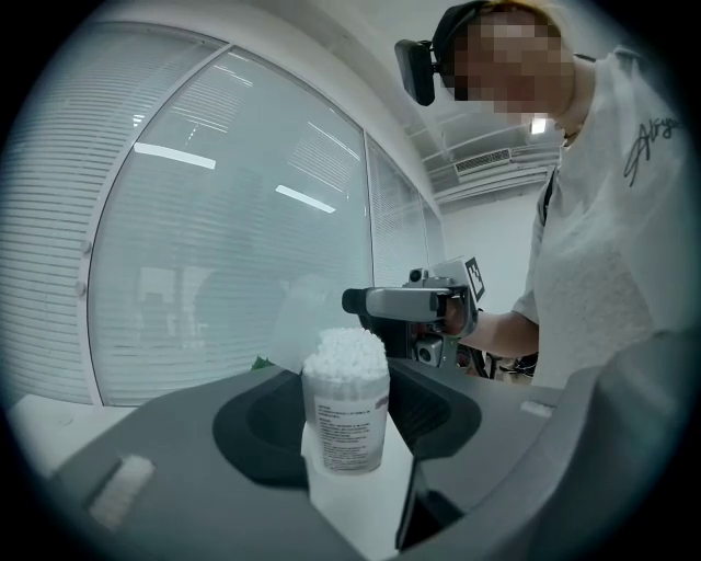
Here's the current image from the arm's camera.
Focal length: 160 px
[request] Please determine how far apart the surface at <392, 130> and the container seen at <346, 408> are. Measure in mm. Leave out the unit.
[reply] 2334
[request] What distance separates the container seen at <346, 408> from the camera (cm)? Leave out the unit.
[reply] 6.0
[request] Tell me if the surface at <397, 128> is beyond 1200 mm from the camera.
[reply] Yes
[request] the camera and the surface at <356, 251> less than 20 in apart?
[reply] No
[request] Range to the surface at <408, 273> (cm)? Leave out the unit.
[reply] 123.5
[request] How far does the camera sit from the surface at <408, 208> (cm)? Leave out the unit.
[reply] 142.0
